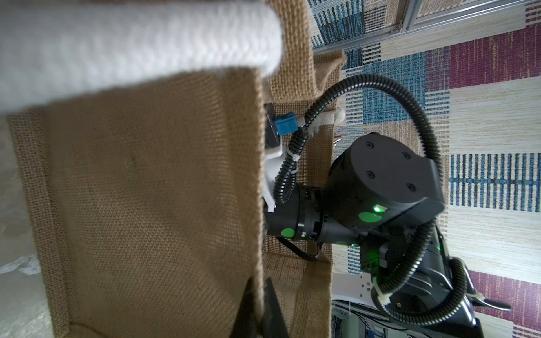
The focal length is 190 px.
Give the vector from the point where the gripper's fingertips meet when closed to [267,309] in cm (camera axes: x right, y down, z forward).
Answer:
(0.1, 0.0, -2.5)

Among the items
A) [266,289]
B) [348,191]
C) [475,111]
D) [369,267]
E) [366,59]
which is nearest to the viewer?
[266,289]

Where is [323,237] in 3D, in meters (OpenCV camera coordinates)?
(0.060, 0.071, 0.196)

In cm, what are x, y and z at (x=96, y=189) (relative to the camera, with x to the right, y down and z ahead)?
(-11.8, 1.6, 13.1)

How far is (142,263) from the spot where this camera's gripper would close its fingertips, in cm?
9.0

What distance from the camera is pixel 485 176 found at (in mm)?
602

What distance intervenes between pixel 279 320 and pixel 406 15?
0.856 metres

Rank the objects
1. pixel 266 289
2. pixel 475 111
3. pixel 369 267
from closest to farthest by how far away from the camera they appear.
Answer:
1. pixel 266 289
2. pixel 369 267
3. pixel 475 111

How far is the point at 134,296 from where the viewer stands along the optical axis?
0.137 meters

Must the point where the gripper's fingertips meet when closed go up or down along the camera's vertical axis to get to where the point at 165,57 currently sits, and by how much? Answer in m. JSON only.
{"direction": "up", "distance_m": 0.074}

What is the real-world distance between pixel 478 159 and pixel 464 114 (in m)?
0.143

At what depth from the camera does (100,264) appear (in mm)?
144

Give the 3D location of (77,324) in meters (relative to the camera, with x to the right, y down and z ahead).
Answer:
(-0.172, 0.137, 0.172)

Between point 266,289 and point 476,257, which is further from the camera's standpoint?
point 476,257

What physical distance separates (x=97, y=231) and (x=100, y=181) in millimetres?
39

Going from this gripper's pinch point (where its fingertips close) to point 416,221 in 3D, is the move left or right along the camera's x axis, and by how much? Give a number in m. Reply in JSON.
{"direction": "right", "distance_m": 0.126}

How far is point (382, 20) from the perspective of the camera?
0.661m

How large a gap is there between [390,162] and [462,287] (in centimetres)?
14.8

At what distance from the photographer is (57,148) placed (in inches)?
5.48

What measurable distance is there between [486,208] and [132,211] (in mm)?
936

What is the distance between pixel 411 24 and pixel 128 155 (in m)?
0.894

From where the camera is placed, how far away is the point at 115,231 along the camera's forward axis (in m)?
0.132

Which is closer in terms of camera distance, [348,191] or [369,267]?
[348,191]

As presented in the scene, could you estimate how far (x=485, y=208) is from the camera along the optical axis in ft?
1.983

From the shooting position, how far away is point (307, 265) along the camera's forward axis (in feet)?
0.768

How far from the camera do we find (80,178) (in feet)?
0.446

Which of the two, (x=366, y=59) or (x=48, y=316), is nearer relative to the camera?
(x=48, y=316)
